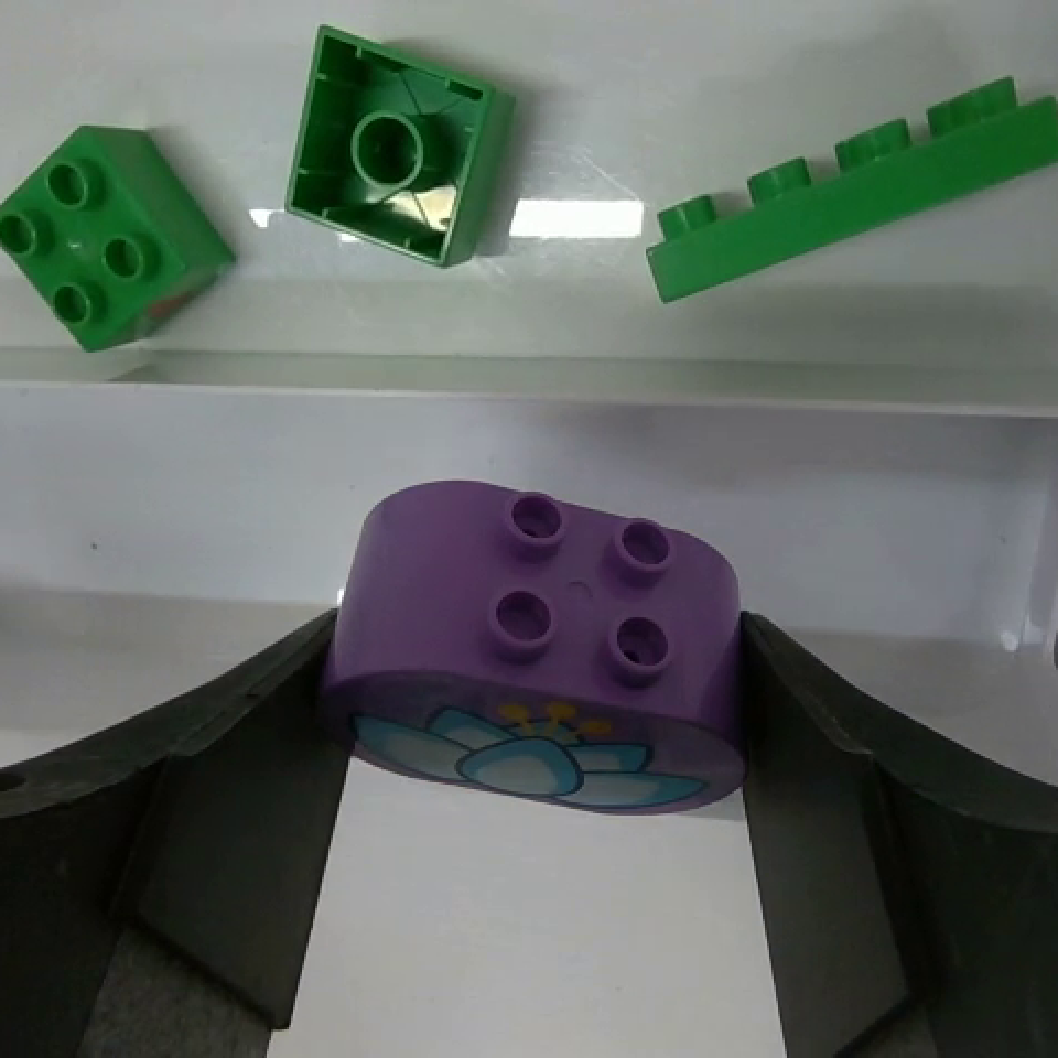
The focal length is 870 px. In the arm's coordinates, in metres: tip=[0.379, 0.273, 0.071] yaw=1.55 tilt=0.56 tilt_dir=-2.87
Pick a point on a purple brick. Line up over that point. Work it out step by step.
Purple brick: pixel (536, 649)
Spot straight below the gripper: (543, 633)
Gap right in the image ≈ 0.008 m
Gap up in the image ≈ 0.016 m
Image right, in the arm's axes = (cos(yaw), sin(yaw)) = (cos(1.55), sin(1.55)) = (0.021, 1.000)
Image up, in the arm's axes = (-sin(yaw), cos(yaw)) = (-1.000, 0.021)
Move = gap right × image right + gap up × image up = 0.008 × (0.021, 1.000) + 0.016 × (-1.000, 0.021) = (-0.016, 0.008) m
Target = tip + move = (0.379, 0.273) + (-0.016, 0.008) = (0.363, 0.281) m
Length of the move = √((-0.016)² + 0.008²) = 0.018 m
Lined up to begin with (within 0.02 m)? 0.018 < 0.02, so yes
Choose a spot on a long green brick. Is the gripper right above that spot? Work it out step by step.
Long green brick: pixel (986, 142)
Spot straight below the gripper: (543, 633)
Gap right in the image ≈ 0.064 m
Gap up in the image ≈ 0.079 m
Image right, in the arm's axes = (cos(yaw), sin(yaw)) = (cos(1.55), sin(1.55)) = (0.021, 1.000)
Image up, in the arm's axes = (-sin(yaw), cos(yaw)) = (-1.000, 0.021)
Move = gap right × image right + gap up × image up = 0.064 × (0.021, 1.000) + 0.079 × (-1.000, 0.021) = (-0.078, 0.066) m
Target = tip + move = (0.379, 0.273) + (-0.078, 0.066) = (0.301, 0.339) m
Length of the move = √((-0.078)² + 0.066²) = 0.102 m
Lined up (within 0.02 m)? 0.102 ≥ 0.02, so no
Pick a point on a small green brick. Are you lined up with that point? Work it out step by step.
Small green brick: pixel (104, 230)
Spot straight below the gripper: (543, 633)
Gap right in the image ≈ -0.093 m
Gap up in the image ≈ 0.066 m
Image right, in the arm's axes = (cos(yaw), sin(yaw)) = (cos(1.55), sin(1.55)) = (0.021, 1.000)
Image up, in the arm's axes = (-sin(yaw), cos(yaw)) = (-1.000, 0.021)
Move = gap right × image right + gap up × image up = -0.093 × (0.021, 1.000) + 0.066 × (-1.000, 0.021) = (-0.068, -0.092) m
Target = tip + move = (0.379, 0.273) + (-0.068, -0.092) = (0.311, 0.181) m
Length of the move = √((-0.068)² + (-0.092)²) = 0.114 m
Lined up (within 0.02 m)? 0.114 ≥ 0.02, so no
